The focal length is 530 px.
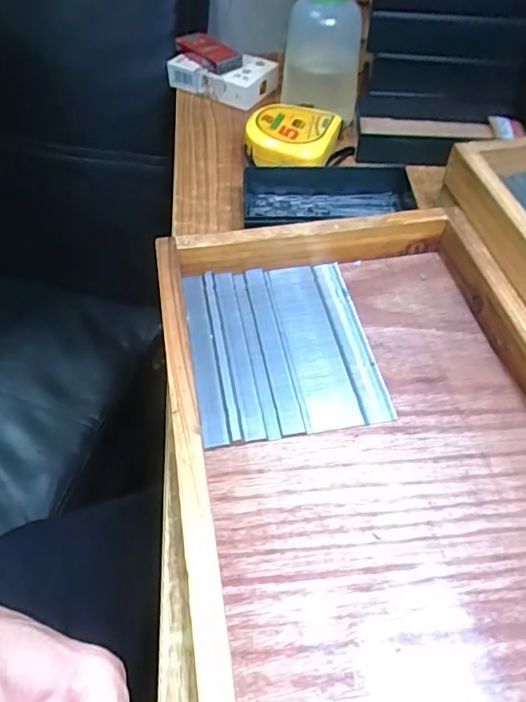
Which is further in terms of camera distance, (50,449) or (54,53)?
(54,53)

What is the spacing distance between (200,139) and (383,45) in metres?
0.17

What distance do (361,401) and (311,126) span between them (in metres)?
0.24

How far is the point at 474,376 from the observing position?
0.30 metres

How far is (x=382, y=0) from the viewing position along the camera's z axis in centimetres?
42.0

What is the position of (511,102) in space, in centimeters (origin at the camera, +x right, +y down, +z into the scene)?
(21.2, -21.2, 45.6)

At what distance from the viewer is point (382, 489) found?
0.26 metres

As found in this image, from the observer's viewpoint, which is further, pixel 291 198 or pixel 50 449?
pixel 50 449

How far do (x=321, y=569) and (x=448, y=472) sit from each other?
81 mm

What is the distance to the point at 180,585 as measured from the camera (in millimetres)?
235

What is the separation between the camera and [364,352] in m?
0.31

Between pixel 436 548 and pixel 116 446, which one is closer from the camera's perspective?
pixel 436 548

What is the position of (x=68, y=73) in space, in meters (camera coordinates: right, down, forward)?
(-0.278, -0.397, 0.769)

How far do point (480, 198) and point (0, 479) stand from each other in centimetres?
61.5

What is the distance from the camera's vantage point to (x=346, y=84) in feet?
1.49

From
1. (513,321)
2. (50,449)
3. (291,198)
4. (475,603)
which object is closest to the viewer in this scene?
(475,603)

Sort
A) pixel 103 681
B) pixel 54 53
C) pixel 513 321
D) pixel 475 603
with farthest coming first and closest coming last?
pixel 54 53 > pixel 513 321 > pixel 475 603 > pixel 103 681

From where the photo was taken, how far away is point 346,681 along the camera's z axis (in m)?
0.21

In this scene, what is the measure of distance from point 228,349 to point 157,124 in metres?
0.46

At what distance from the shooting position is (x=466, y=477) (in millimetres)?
264

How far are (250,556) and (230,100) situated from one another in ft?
1.36

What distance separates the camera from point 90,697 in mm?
201

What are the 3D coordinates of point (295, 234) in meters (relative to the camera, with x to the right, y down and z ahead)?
(0.021, -0.074, 0.339)
